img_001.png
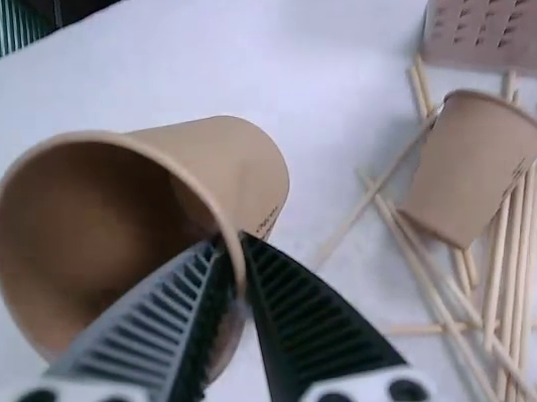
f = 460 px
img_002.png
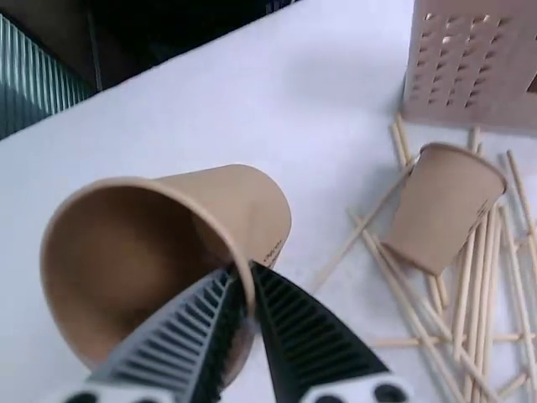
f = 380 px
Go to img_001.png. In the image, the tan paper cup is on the right.
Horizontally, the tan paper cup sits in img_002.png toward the right.
